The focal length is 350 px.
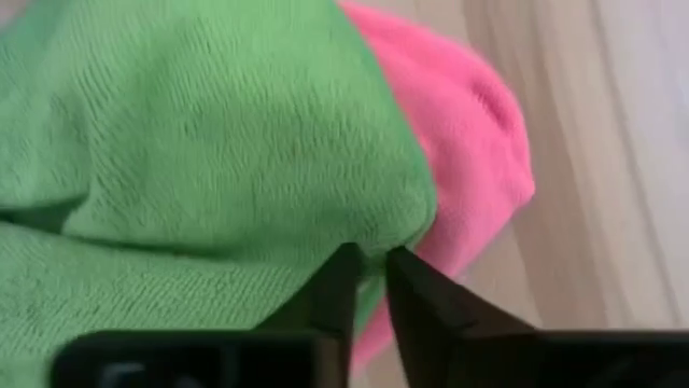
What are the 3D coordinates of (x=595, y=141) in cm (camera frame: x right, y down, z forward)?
(9.9, -2.1, 13.4)

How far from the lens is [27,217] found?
0.384ft

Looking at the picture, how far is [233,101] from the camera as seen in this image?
9.5 cm

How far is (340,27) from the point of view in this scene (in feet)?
0.344

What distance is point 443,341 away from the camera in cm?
6.2

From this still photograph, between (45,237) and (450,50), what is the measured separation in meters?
0.149

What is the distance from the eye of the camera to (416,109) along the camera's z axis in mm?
109

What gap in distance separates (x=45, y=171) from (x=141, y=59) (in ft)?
0.161

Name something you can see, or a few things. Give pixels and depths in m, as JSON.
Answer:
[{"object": "pink towel", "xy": [458, 162], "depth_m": 0.109}]

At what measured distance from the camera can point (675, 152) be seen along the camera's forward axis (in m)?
0.132

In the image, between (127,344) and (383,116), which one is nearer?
(127,344)

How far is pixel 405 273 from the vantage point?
0.083 metres

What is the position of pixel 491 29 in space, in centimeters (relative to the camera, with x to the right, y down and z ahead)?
(6.1, -6.7, 13.9)

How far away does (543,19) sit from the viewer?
0.454ft

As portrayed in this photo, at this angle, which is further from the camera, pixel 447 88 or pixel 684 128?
pixel 684 128

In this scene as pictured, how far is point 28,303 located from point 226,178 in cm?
8.2

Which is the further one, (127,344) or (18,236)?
(18,236)

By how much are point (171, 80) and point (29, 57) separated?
0.058 meters
